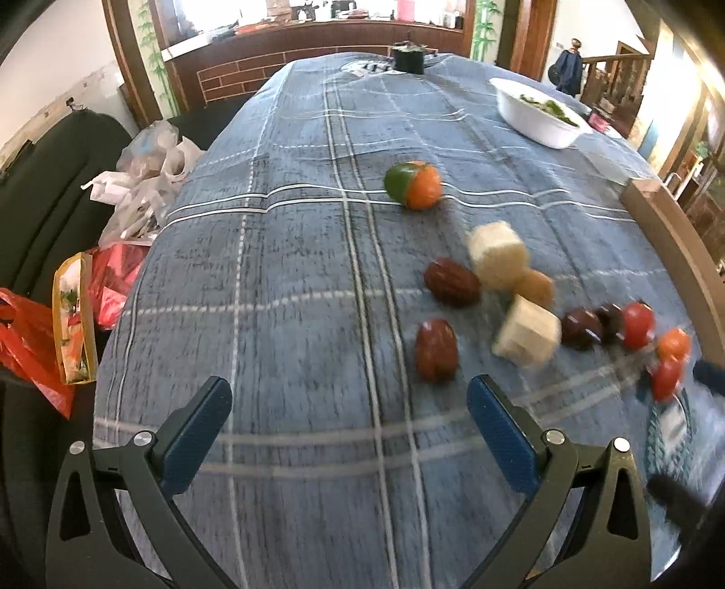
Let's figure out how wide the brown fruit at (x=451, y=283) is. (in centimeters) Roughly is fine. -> Maybe 2 cm.
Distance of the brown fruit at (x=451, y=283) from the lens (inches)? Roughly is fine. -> Depth: 5 in.
